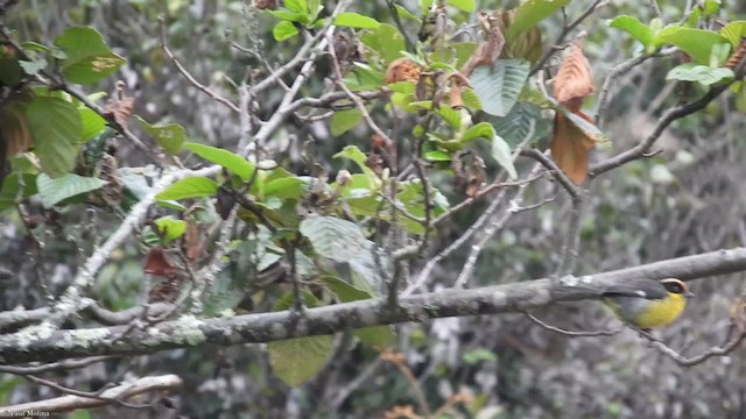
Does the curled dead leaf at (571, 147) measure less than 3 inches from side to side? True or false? true
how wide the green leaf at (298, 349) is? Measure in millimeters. 79 millimeters
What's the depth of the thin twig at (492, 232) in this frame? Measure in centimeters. 185.8 centimeters
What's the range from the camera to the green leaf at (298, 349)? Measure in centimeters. 180.4 centimeters
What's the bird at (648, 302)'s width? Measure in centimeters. 6.0 centimeters
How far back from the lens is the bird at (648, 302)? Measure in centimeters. 169.8 centimeters
